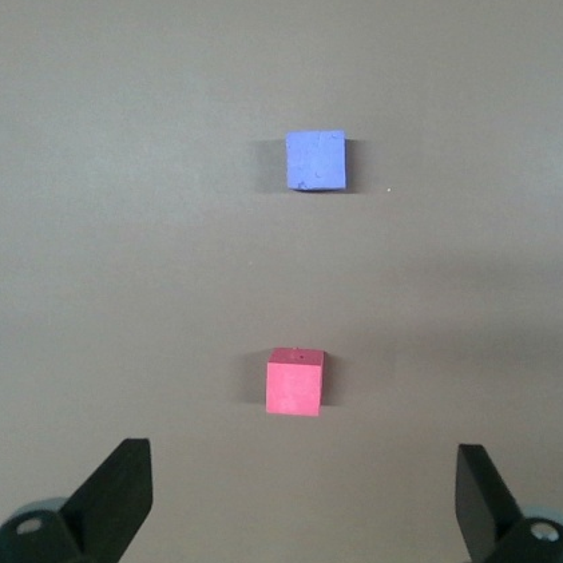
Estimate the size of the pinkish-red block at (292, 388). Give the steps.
Physical span ≈ 7.5 cm
Edges: (291, 413), (296, 348)
Span in pixels = √((296 − 291)² + (413 − 348)²) = 65 px
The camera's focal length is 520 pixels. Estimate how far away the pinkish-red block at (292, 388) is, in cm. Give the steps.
Distance = focal length × physical span / span in pixels = 520 × 7.5 / 65 = 60.0 cm
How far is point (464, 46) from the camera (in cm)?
57.9
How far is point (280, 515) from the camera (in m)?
0.660
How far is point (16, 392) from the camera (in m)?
0.641
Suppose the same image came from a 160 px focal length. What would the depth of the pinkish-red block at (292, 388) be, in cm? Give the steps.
Distance = focal length × physical span / span in pixels = 160 × 7.5 / 65 = 18.5 cm
